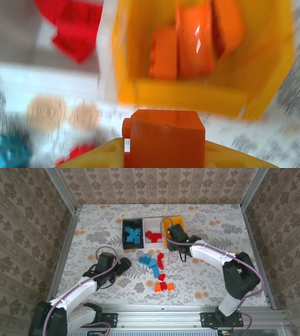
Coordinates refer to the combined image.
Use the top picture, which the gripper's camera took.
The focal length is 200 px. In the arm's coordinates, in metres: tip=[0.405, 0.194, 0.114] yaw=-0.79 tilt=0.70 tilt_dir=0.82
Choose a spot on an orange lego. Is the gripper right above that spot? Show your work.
Orange lego: at (167, 155)
Going straight down, the gripper lands at: (161, 149)
Gap right in the picture ≈ 0.004 m
Gap up in the picture ≈ 0.001 m
Picture right, in the arm's axes = (cos(yaw), sin(yaw)) = (cos(-0.79), sin(-0.79)) = (0.704, -0.710)
Picture up, in the arm's axes = (-sin(yaw), cos(yaw)) = (0.710, 0.704)
Move = gap right · picture right + gap up · picture up = 0.004 · (0.704, -0.710) + 0.001 · (0.710, 0.704) = (0.004, -0.002) m
Target = tip + move = (0.405, 0.194) + (0.004, -0.002) = (0.409, 0.192) m
Distance to move = √(0.004² + (-0.002)²) = 0.004 m
Lined up (within 0.02 m)? 0.004 < 0.02, so yes
